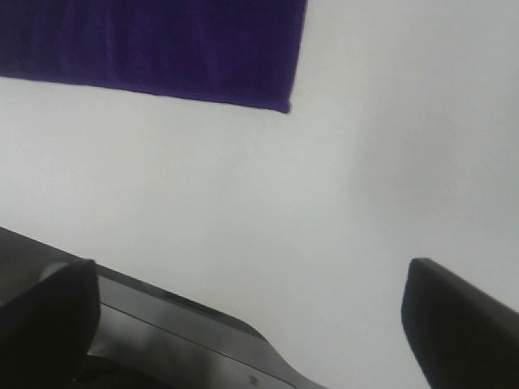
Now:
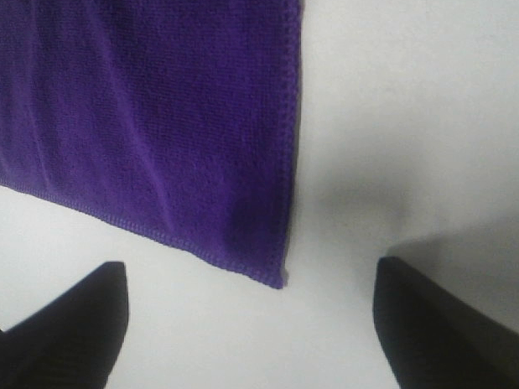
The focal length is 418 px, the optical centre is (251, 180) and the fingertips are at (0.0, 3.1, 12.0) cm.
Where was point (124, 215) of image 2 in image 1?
[177, 86]
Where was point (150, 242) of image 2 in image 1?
[196, 102]
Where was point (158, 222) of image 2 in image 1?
[205, 87]
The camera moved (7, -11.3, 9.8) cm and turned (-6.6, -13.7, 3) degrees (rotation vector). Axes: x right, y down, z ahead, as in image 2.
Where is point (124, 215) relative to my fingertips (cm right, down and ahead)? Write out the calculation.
In image 1: (177, 86)
Lens distortion: small
With the camera's turn undone = (177, 86) rotated by (6.6, 13.7, -3) degrees = (271, 37)
Shift in y = 37 - 215 = -178 px
Pixels from centre = 37 - 180 = -143 px
Depth = (focal length * move down - pixels from centre * move ahead) / shift = (418 * (-11.3) - (-143) * 9.8) / (-178) = (-4723.4 - (-1401.4)) / (-178) = -3322 / (-178) = 18.7 cm
Right of the camera = (x - centre x) * depth / focal length = (124 - 251) * 18.7 / 418 = -5.7 cm
Down from the camera = (y - centre y) * depth / focal length = (215 - 180) * 18.7 / 418 = 1.6 cm
From the fingertips = (right, down, depth) - fingertips = (-5.7, 1.6, 18.7) - (0.0, 3.1, 12.0) = (-5.7, -1.5, 6.7) cm
Would closing now pinch that exact spot? no
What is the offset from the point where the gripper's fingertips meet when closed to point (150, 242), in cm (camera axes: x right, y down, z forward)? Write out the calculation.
In image 1: (196, 102)
Lens distortion: small
With the camera's turn undone = (196, 102) rotated by (6.6, 13.7, -3) degrees = (291, 52)
Shift in y = 52 - 242 = -190 px
Pixels from centre = 52 - 180 = -128 px
Depth = (focal length * move down - pixels from centre * move ahead) / shift = (418 * (-11.3) - (-128) * 9.8) / (-190) = (-4723.4 - (-1254.4)) / (-190) = -3469 / (-190) = 18.3 cm
Right of the camera = (x - centre x) * depth / focal length = (150 - 251) * 18.3 / 418 = -4.4 cm
Down from the camera = (y - centre y) * depth / focal length = (242 - 180) * 18.3 / 418 = 2.7 cm
From the fingertips = (right, down, depth) - fingertips = (-4.4, 2.7, 18.3) - (0.0, 3.1, 12.0) = (-4.4, -0.4, 6.3) cm
Would closing now pinch that exact spot? no
